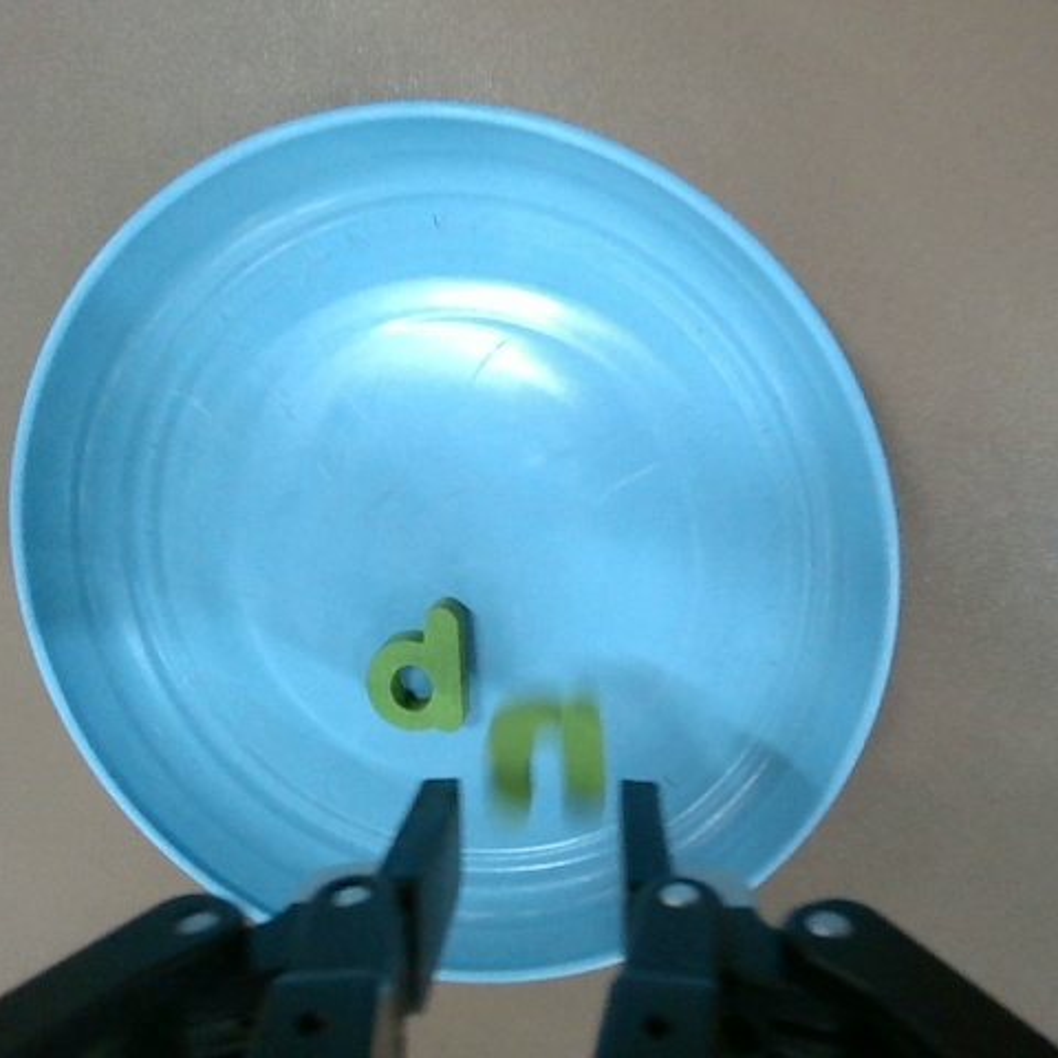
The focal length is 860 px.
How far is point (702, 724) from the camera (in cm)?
20.6
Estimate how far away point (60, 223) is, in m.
0.20
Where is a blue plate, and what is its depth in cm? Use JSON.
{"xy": [318, 397], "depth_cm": 19.9}
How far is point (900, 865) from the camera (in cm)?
22.0
